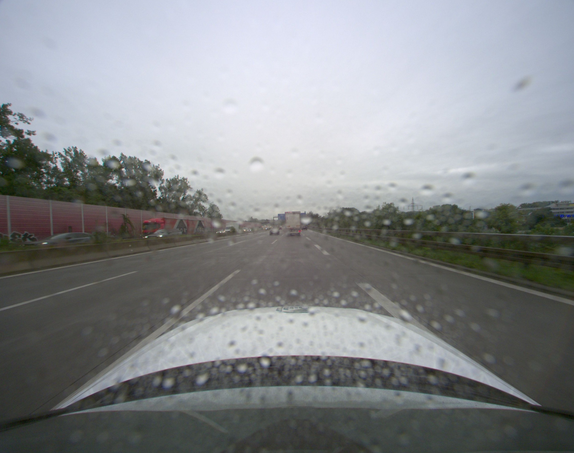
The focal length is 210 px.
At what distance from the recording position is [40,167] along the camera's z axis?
55521 mm

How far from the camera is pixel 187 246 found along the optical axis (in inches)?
786

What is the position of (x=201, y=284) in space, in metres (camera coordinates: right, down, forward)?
(-2.43, 1.59, 5.84)

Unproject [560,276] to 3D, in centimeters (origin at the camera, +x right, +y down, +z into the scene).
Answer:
(622, 117, 496)

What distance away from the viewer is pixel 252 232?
185 ft

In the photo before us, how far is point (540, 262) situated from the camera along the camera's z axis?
17.4 ft

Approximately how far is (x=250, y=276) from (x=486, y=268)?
7.10 metres

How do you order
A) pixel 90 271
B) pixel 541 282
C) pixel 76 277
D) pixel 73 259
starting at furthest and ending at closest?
pixel 73 259 > pixel 90 271 > pixel 76 277 > pixel 541 282

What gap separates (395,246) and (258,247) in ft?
30.1

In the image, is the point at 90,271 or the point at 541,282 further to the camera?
the point at 90,271

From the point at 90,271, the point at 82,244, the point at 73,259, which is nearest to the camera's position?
the point at 90,271

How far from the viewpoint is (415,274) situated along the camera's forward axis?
648 cm

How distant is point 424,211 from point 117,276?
69.5 ft

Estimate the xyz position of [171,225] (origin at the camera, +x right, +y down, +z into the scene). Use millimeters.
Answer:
(-21452, 143, 38430)

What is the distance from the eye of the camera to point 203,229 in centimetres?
5186

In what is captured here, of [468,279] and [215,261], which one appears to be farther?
[215,261]

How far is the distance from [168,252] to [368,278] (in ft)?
44.4

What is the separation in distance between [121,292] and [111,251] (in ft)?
32.7

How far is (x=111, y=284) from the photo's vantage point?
6.05 meters

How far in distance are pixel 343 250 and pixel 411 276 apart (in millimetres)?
6750

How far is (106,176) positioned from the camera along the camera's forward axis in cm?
5890

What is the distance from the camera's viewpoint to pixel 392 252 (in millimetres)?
11529

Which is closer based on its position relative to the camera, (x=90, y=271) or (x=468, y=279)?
(x=468, y=279)
